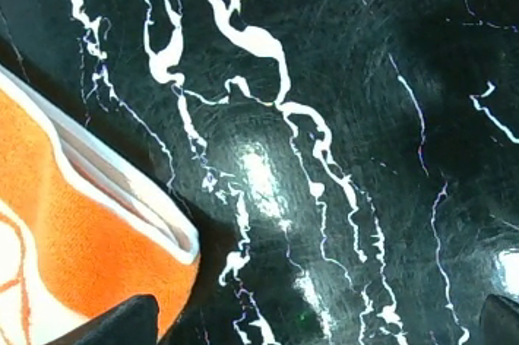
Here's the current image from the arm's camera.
Counting only the direction the gripper points, the orange towel seen at [2, 227] is ahead of the jaw tips by 10.8 cm.
For the fingers to line up with the orange towel seen at [2, 227], the hand should shift 16.1 cm to the left.
